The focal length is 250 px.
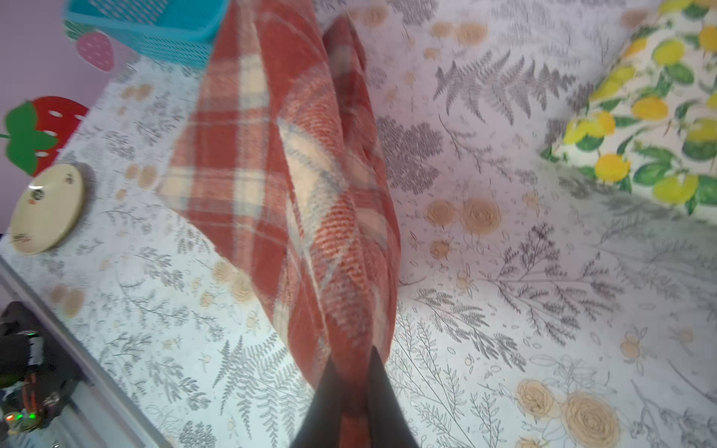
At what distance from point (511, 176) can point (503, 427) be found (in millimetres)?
226

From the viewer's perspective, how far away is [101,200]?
421 millimetres

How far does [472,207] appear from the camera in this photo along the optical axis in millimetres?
276

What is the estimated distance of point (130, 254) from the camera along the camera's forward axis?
375mm

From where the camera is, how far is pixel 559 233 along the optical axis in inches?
9.83

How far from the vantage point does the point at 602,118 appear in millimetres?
227

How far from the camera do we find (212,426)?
280mm

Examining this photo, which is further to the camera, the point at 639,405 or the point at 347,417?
the point at 639,405

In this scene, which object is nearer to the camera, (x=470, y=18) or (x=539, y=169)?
(x=539, y=169)

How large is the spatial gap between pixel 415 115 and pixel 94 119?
0.608 metres

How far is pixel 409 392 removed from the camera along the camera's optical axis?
0.801 ft

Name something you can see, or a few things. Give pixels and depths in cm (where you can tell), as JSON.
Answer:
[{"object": "lemon-print skirt", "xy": [651, 116], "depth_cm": 21.2}, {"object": "teal mesh basket", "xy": [155, 23]}, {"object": "cream plate", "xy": [46, 210]}]

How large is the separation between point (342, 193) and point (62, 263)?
56.6 cm

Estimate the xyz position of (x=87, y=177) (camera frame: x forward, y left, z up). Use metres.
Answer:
(0.446, 0.475, 0.067)

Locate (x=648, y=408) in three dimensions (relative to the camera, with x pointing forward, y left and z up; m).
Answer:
(0.202, -0.237, -0.144)

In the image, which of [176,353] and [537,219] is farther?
[176,353]

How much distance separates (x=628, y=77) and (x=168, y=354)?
0.562 m

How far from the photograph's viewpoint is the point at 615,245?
236 millimetres
